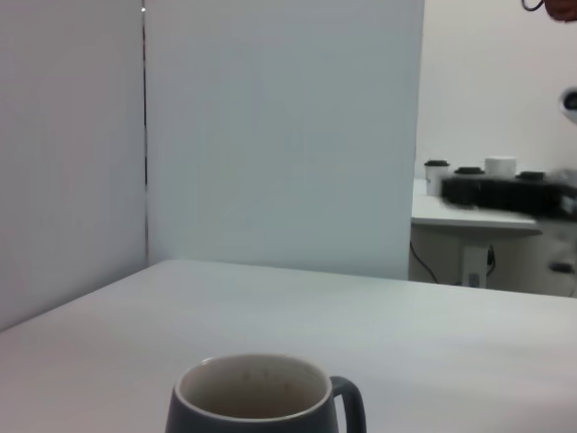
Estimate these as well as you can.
By my estimate, the surface at [124, 53] is 31.8 in from the camera.
The distance separating the surface at [448, 122] and the surface at [482, 232] is roughly 26.1 in.
Out of the surface at [339, 380] and the surface at [100, 55], the one further from the camera is the surface at [100, 55].
Between the surface at [482, 232] and the surface at [448, 122], the lens is nearest to the surface at [482, 232].
The distance from the camera to the surface at [182, 22] is 33.0 in.
